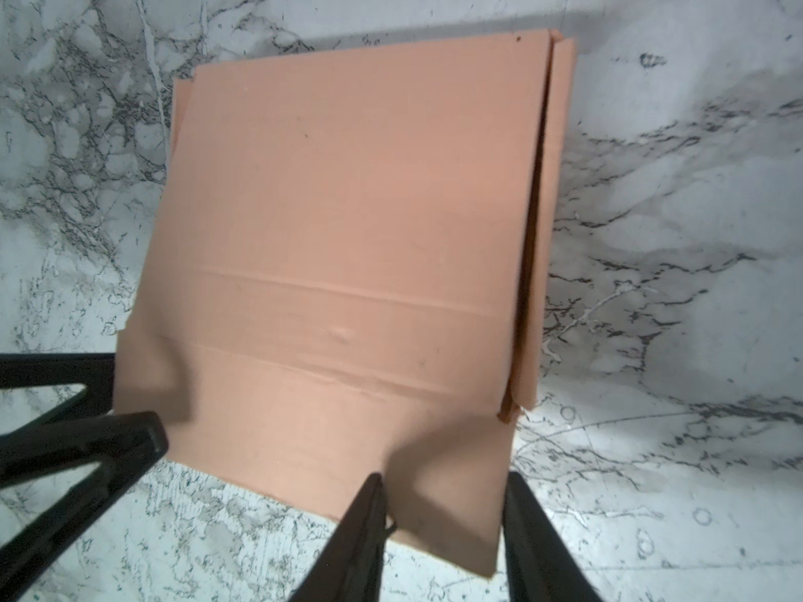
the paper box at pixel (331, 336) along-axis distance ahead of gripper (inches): 1
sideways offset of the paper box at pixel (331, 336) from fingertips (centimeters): left by 3
